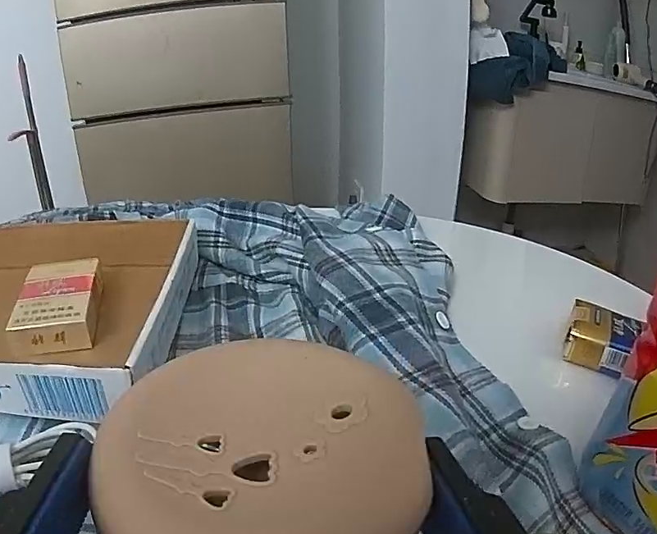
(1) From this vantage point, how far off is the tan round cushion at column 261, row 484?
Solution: approximately 9.1 cm
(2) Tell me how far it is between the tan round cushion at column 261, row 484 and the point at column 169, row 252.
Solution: approximately 31.9 cm
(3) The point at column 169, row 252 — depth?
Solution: approximately 38.4 cm
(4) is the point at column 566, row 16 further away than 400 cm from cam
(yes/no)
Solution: no
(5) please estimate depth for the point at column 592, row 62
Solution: approximately 172.4 cm
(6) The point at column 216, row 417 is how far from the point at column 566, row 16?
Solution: approximately 210.4 cm
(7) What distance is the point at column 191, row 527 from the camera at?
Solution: approximately 8.0 cm
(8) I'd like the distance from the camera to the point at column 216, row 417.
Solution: approximately 10.7 cm
